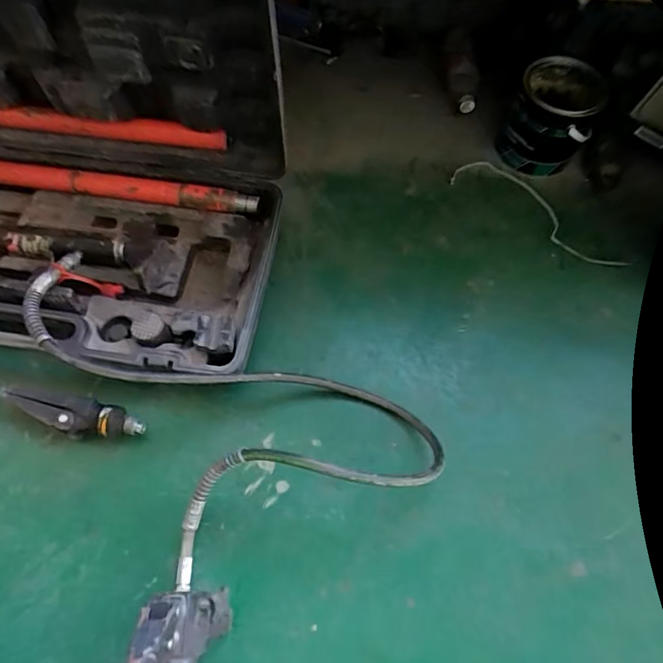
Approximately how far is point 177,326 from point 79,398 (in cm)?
18.5

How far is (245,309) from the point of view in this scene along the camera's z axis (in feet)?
2.561

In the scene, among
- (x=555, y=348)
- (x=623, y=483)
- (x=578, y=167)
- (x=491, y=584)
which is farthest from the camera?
(x=578, y=167)

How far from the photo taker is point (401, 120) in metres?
1.046

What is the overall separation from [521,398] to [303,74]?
814 mm

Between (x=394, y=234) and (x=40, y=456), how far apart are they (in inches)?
27.90

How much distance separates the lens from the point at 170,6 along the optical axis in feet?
2.132

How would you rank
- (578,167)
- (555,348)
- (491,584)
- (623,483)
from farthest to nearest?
(578,167) > (555,348) > (623,483) > (491,584)

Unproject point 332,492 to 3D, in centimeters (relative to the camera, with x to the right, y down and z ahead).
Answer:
(0.1, 24.2, 71.9)

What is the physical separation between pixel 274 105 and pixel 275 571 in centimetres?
70.7

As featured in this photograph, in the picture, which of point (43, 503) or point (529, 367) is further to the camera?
point (529, 367)

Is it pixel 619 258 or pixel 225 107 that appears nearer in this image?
pixel 225 107

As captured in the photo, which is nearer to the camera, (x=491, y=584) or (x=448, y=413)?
(x=491, y=584)

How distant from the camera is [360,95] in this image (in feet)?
3.512

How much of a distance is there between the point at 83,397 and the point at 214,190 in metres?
0.419

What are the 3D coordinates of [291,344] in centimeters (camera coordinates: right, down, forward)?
(-6.9, 2.3, 82.1)

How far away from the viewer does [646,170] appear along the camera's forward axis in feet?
3.127

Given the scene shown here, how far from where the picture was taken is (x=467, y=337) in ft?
2.782

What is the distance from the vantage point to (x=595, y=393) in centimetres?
82.5

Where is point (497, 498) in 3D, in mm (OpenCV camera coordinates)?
(248, 249, 715)

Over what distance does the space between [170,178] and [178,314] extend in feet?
0.906

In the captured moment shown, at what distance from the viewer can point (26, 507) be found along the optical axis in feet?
2.323

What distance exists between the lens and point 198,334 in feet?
2.382
